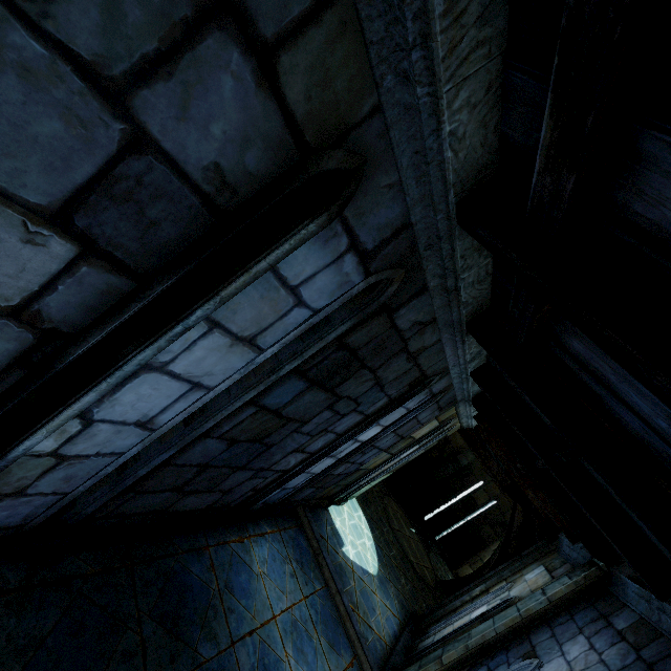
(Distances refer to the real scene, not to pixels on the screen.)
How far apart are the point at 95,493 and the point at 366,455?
4446mm

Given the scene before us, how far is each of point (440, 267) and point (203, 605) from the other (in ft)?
14.4

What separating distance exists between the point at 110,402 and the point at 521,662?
5485mm

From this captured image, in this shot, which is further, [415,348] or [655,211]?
[415,348]

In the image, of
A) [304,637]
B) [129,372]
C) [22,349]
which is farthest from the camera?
[304,637]

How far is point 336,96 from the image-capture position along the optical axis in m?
1.32

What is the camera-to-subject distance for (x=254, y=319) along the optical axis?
2.04 meters

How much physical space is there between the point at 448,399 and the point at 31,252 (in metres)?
5.97

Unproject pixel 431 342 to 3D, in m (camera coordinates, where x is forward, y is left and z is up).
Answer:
(3.66, -1.05, -0.07)

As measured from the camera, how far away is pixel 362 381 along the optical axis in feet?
11.7

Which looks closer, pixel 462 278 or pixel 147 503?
pixel 462 278

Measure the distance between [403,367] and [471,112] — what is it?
2693 mm

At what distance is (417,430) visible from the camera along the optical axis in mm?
6957

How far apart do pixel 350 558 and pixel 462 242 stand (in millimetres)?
7771

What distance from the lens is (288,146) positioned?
1.37 meters

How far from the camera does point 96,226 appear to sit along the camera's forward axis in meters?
1.25

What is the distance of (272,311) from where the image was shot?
2074 mm

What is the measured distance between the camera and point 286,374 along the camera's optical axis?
8.91ft

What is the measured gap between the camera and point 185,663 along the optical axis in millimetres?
3240

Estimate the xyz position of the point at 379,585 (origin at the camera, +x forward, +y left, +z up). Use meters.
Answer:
(7.94, -1.03, -5.92)

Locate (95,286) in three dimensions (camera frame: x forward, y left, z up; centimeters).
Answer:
(142, 102, 21)

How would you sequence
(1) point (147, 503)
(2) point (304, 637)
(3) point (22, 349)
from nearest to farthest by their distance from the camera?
(3) point (22, 349)
(1) point (147, 503)
(2) point (304, 637)
